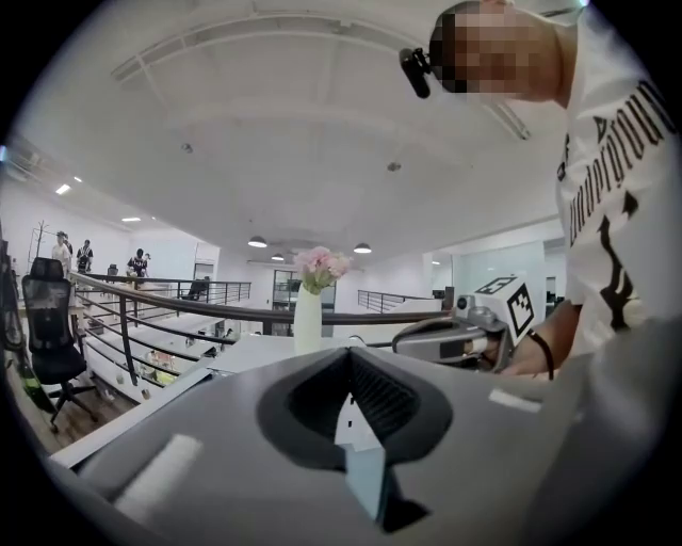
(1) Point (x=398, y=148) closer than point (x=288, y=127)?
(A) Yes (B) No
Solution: B
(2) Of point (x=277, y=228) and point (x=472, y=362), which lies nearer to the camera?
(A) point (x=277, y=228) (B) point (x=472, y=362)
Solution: B
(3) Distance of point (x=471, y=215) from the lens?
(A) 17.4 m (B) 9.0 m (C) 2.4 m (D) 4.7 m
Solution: C
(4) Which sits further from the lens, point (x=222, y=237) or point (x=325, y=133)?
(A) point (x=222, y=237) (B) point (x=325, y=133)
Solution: A
